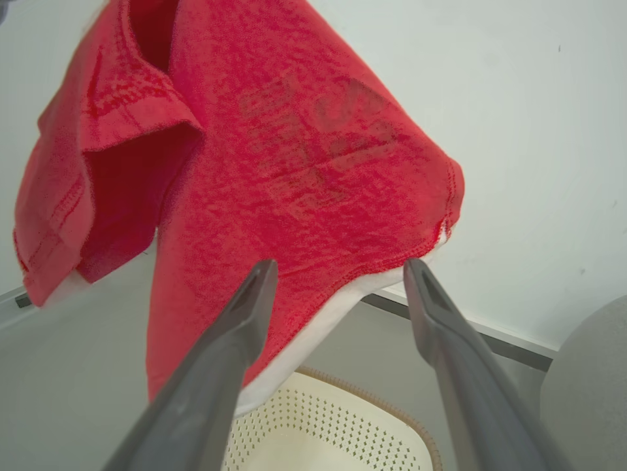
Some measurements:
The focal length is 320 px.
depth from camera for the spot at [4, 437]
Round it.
51 cm
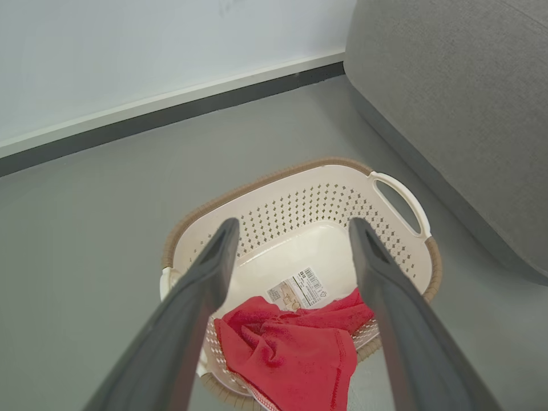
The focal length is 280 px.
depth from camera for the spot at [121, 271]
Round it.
45 cm
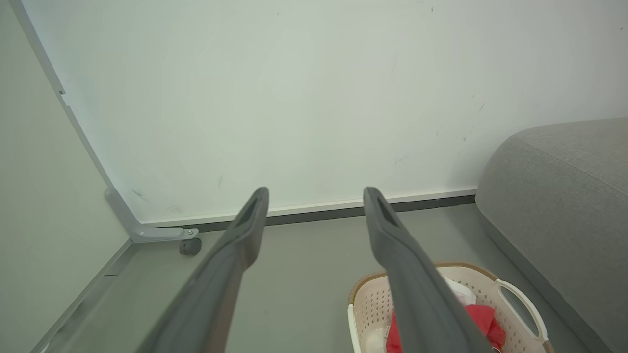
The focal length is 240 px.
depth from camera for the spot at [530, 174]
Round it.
49 cm
